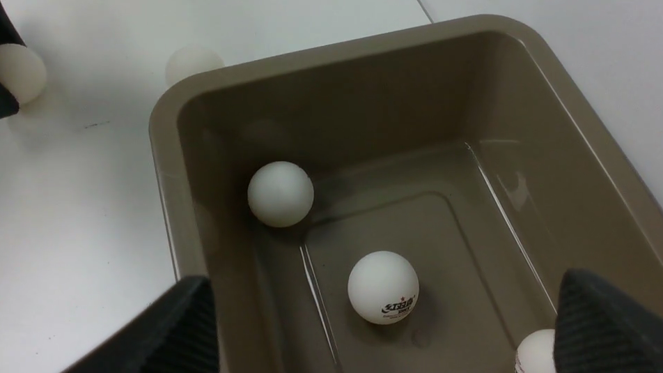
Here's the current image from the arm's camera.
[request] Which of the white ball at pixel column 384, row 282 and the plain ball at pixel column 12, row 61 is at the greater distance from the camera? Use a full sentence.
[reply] Of the white ball at pixel column 384, row 282 and the plain ball at pixel column 12, row 61, the more distant from the viewpoint is the plain ball.
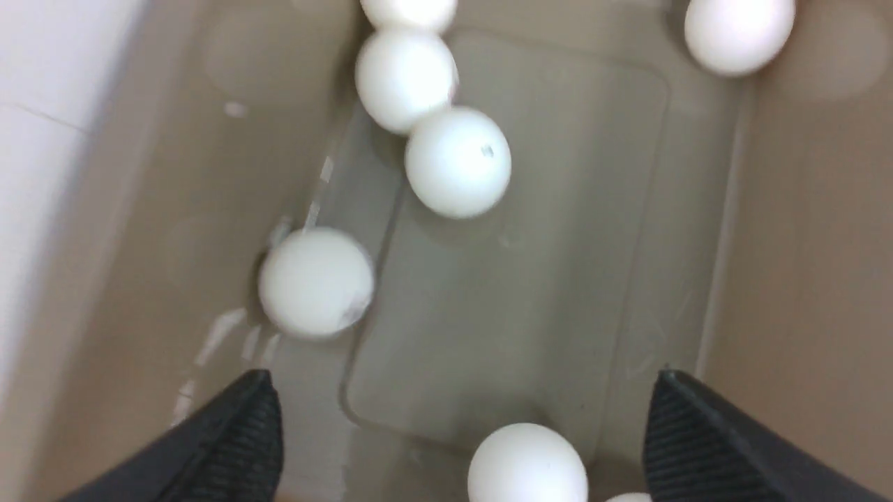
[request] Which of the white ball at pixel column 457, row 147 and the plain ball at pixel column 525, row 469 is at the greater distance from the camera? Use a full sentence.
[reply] Of the white ball at pixel column 457, row 147 and the plain ball at pixel column 525, row 469, the more distant from the viewpoint is the white ball.
